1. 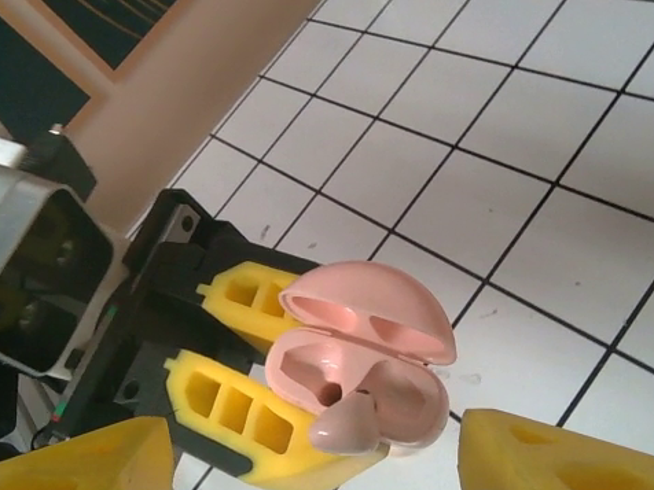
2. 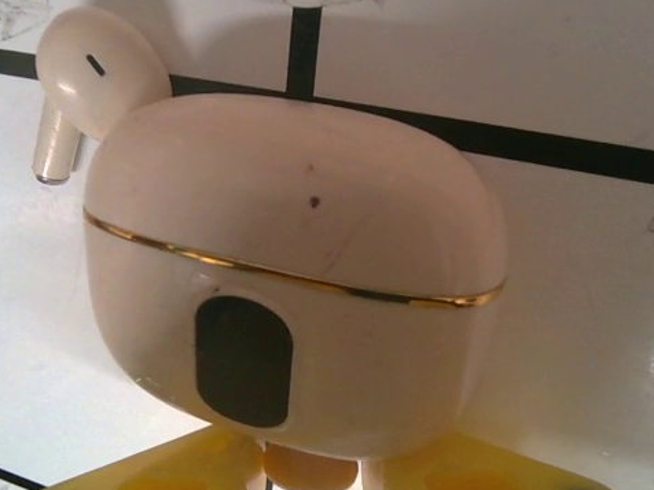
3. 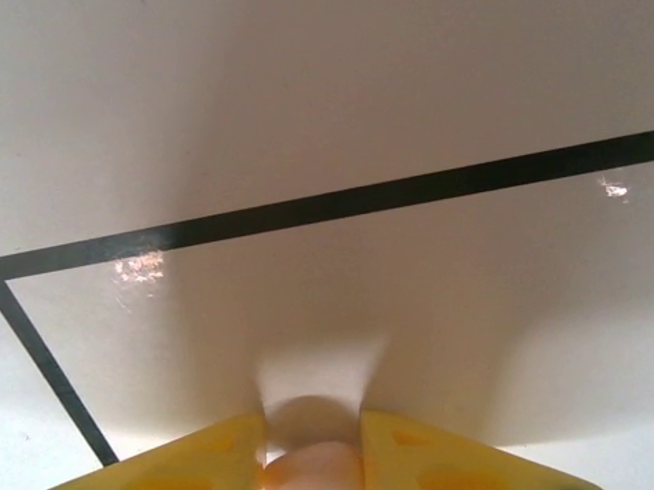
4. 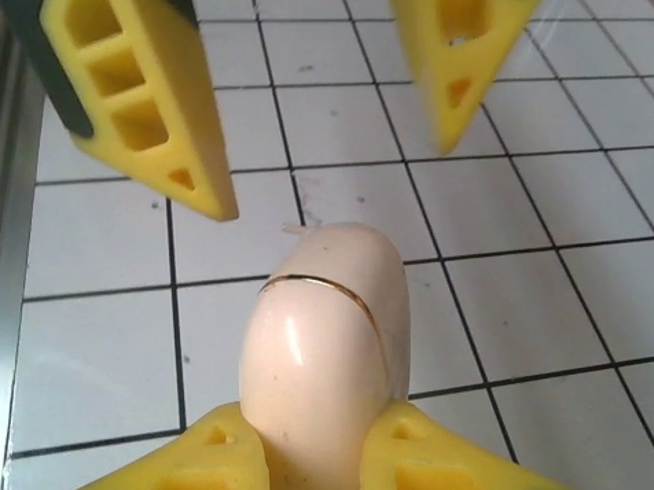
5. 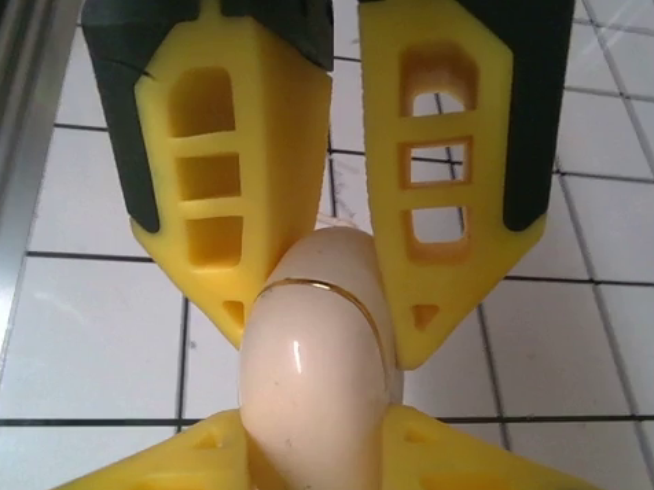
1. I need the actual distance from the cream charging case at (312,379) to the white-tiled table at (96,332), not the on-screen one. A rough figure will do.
The distance is about 27 centimeters.
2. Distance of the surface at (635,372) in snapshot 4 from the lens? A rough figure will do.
39 centimeters from the camera.
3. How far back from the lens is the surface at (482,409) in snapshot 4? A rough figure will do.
Somewhere near 36 centimeters.
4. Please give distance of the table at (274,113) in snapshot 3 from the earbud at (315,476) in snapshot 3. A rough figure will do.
Roughly 6 centimeters in a straight line.
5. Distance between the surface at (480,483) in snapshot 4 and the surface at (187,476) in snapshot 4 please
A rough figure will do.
Just about 4 centimeters.
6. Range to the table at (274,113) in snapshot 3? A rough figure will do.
About 6 centimeters from the camera.
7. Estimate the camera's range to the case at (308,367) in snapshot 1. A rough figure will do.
15 centimeters or so.
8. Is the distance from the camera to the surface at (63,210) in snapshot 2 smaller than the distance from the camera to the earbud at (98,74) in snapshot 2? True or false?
false
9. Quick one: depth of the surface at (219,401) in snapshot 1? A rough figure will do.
The surface at (219,401) in snapshot 1 sits about 15 centimeters away.
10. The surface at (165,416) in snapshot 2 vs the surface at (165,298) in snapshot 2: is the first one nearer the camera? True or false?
false
